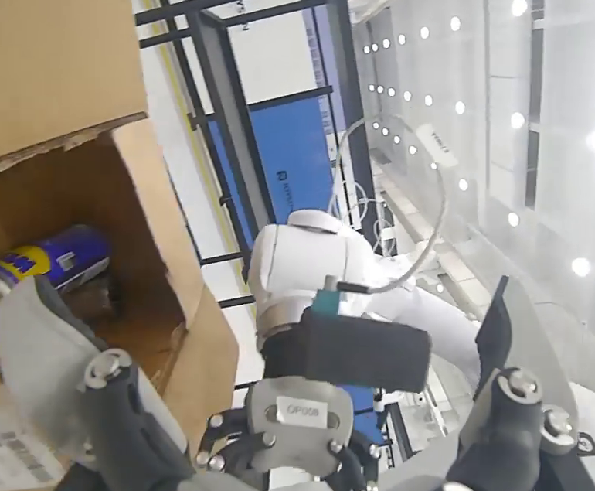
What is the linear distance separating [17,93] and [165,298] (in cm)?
29.4

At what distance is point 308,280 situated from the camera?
322 millimetres

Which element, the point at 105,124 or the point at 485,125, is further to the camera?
the point at 485,125

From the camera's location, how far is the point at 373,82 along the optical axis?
20.123 feet

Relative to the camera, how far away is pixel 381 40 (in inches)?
232.50

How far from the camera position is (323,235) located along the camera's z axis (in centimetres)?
35.2

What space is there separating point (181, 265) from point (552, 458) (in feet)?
1.366

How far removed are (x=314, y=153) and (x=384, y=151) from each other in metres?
3.632

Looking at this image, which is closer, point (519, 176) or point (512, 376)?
point (512, 376)

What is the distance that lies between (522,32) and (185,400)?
18.094 feet

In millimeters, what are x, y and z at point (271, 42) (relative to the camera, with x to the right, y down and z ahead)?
(-196, -1534, 2854)

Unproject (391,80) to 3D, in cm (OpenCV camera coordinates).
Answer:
(154.7, -272.8, 608.2)

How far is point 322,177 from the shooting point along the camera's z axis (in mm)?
3256

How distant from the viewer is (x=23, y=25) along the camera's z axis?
23.1 centimetres

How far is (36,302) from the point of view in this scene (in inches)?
3.51

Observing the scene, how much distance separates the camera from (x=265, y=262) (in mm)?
331

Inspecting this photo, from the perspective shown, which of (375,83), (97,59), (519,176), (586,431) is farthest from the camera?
(375,83)
